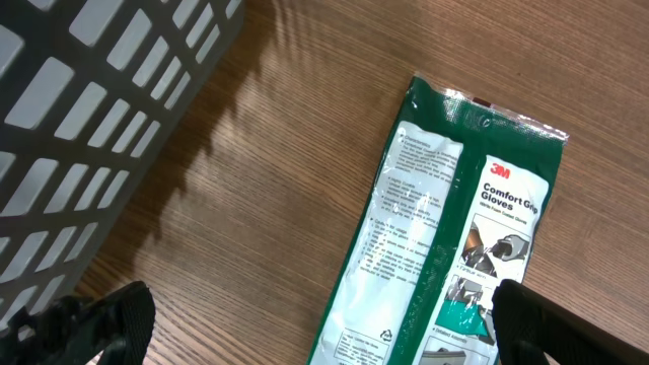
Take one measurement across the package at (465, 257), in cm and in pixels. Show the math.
Actual size ≈ 13.0 cm
Opposite edges: (361, 219), (522, 278)
Apparent size = √((522 - 361)² + (278 - 219)²) = 171 px
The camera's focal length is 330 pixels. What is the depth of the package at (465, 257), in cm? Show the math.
Depth = focal length · actual size / apparent size = 330 · 13.0 / 171 = 25.1 cm
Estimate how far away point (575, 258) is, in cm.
26.0
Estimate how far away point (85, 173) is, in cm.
16.2
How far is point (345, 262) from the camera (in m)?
0.238
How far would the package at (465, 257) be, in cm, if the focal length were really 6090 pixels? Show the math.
Depth = focal length · actual size / apparent size = 6090 · 13.0 / 171 = 463.0 cm
